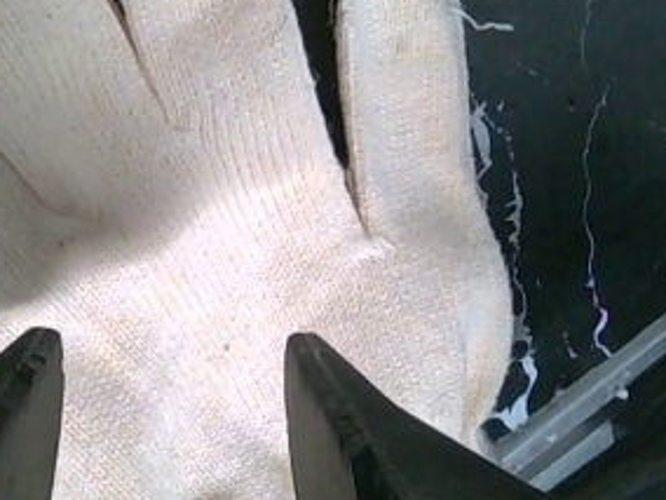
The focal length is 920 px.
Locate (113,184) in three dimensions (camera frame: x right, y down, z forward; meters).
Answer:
(-0.038, -0.011, 0.157)

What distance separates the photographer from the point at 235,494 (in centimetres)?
19.3

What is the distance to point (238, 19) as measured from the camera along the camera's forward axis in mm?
161

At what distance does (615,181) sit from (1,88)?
181 millimetres

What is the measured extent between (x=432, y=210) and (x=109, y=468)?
0.281ft

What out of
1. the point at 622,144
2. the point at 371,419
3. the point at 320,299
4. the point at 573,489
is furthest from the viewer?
the point at 622,144

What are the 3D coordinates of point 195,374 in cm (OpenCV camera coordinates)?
(-2.8, 2.5, 18.3)

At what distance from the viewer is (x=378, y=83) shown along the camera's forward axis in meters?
0.185

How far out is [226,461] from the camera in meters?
0.192

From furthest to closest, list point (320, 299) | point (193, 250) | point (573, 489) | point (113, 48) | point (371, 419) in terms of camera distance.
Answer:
1. point (573, 489)
2. point (320, 299)
3. point (193, 250)
4. point (113, 48)
5. point (371, 419)

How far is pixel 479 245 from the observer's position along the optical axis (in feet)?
0.692

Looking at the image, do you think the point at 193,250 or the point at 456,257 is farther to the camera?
the point at 456,257

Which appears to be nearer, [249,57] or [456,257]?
[249,57]

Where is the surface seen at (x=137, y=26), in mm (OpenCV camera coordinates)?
(-33, -38, 152)

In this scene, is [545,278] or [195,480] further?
[545,278]

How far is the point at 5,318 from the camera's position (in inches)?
6.04

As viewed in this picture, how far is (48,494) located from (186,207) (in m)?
0.062

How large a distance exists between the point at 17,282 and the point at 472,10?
0.397 ft

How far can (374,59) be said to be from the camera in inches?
7.23

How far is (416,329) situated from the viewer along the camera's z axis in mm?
204

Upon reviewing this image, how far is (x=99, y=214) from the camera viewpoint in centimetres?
15.7

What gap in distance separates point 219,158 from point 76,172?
0.090 ft
